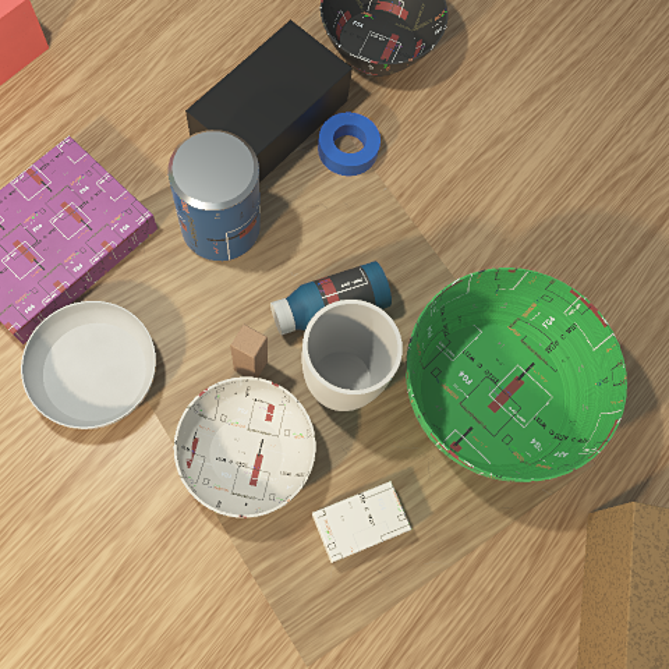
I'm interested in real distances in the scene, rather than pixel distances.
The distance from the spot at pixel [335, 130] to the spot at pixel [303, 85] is 5.3 centimeters.
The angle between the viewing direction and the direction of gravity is 19 degrees.
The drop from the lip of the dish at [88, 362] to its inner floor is 2.5 centimeters.
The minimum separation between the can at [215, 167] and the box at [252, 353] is 8.7 centimeters.
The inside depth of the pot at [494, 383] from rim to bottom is 7.3 centimeters.
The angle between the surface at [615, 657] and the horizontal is 90 degrees.
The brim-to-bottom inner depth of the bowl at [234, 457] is 3.5 centimeters.
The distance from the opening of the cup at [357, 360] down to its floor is 9.7 centimeters.
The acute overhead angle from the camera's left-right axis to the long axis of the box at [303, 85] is 48 degrees.
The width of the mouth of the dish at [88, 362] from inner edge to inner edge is 11.0 centimeters.
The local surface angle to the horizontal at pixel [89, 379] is 0 degrees.
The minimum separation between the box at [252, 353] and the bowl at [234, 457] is 0.6 centimeters.
